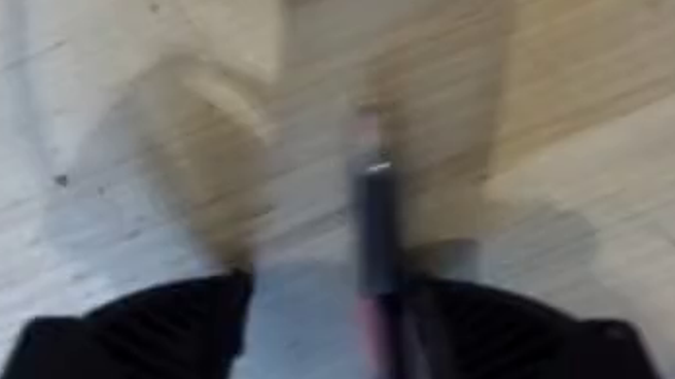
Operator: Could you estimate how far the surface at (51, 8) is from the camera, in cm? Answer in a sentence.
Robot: The range from the camera to the surface at (51, 8) is 17.9 centimeters.
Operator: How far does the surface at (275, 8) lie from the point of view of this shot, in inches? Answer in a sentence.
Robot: The surface at (275, 8) sits 7.1 inches from the camera.
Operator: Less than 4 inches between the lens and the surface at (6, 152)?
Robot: Nope
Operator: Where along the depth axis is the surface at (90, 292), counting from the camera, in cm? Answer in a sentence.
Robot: The surface at (90, 292) has a depth from the camera of 20.4 centimeters.
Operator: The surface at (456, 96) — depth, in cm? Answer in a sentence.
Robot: The surface at (456, 96) sits 19.1 centimeters from the camera.
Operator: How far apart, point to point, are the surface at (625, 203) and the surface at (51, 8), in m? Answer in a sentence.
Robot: As the crow flies, the surface at (625, 203) to the surface at (51, 8) is 0.162 meters.
